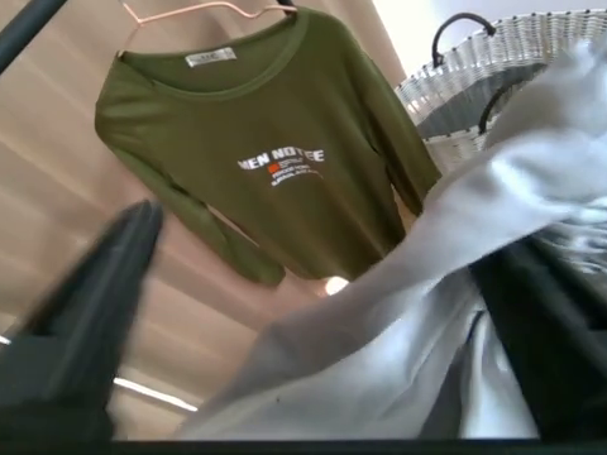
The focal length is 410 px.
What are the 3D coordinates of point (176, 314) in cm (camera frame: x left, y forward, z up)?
(26.9, 85.0, -18.3)

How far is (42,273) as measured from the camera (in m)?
0.616

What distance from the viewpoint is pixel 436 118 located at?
102.4cm

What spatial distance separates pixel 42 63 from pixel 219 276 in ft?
1.783

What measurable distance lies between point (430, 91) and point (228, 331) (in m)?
0.762

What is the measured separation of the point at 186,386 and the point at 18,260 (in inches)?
17.90

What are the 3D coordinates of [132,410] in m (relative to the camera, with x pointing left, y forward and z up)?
(0.349, 0.807, -0.372)

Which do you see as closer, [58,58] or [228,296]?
[58,58]

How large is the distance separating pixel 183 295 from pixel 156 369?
0.159 m

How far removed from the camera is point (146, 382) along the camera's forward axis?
0.798 metres

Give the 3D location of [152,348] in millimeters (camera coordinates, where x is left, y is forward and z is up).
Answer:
(306, 809, -244)

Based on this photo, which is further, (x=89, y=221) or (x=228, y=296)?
(x=228, y=296)

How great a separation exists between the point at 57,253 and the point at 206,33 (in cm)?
48.8

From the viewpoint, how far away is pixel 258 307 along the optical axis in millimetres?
1047

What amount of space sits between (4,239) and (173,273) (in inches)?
13.01

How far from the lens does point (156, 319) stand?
81.5 centimetres

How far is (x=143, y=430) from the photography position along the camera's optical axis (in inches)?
32.98

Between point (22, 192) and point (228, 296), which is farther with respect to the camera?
point (228, 296)

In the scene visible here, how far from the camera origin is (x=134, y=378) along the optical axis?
0.787 metres

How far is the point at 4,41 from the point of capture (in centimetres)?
41.5

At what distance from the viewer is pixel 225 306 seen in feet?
3.153
